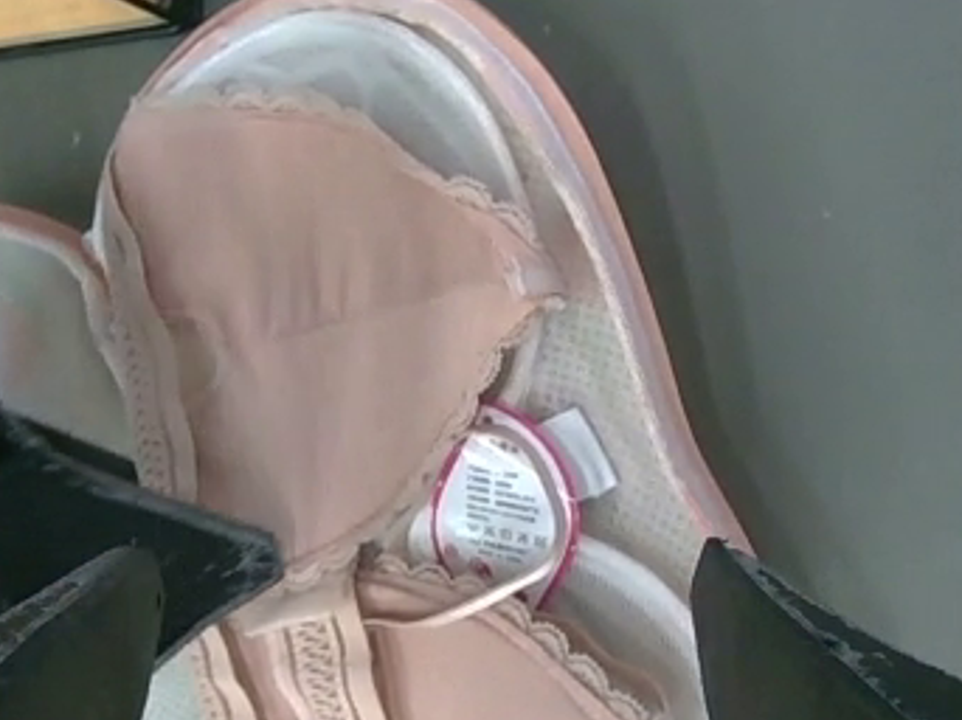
How far should the hand move laterally to line up with the cups seen at (327,324)? Measure in millimetres. Format: JSON Positive means left. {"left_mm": 29}
How far must you still advance to be level with the cups seen at (327,324)? Measure in millimetres. Format: JSON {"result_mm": 130}
